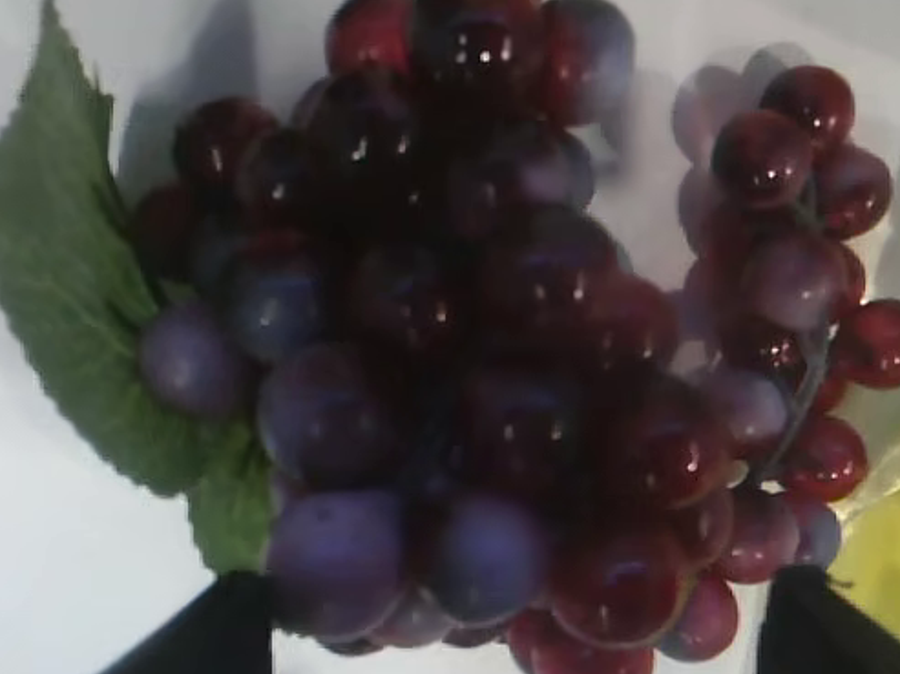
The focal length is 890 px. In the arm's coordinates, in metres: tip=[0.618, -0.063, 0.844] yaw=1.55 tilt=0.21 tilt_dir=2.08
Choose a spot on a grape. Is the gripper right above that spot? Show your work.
Grape: pixel (336, 543)
Going straight down, the gripper lands at: (518, 630)
Gap right in the picture ≈ -0.023 m
Gap up in the picture ≈ 0.017 m
Picture right, in the arm's axes = (cos(yaw), sin(yaw)) = (cos(1.55), sin(1.55)) = (0.021, 1.000)
Picture up, in the arm's axes = (-sin(yaw), cos(yaw)) = (-1.000, 0.021)
Move = gap right × picture right + gap up × picture up = -0.023 × (0.021, 1.000) + 0.017 × (-1.000, 0.021) = (-0.017, -0.023) m
Goal = tip + move = (0.618, -0.063) + (-0.017, -0.023) = (0.601, -0.086) m
Length of the move = √((-0.017)² + (-0.023)²) = 0.029 m
Lined up (within 0.02 m)? 0.029 ≥ 0.02, so no
